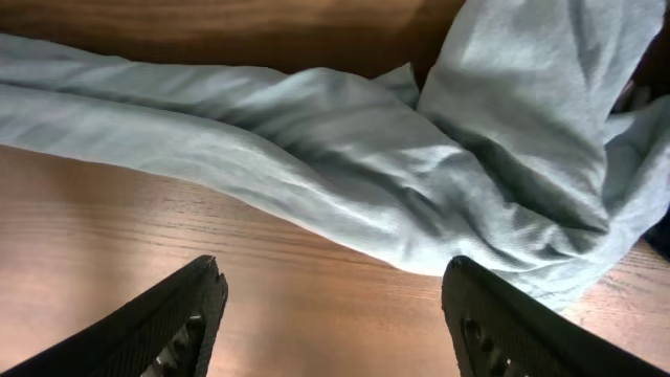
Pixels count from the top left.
[request] Does the direction the gripper faces take it within 30 millimetres of the cloth at (431, 150)?
[reply] no
[request] Find the depth of the cloth at (431, 150).
[reply] Estimated at 171 millimetres.
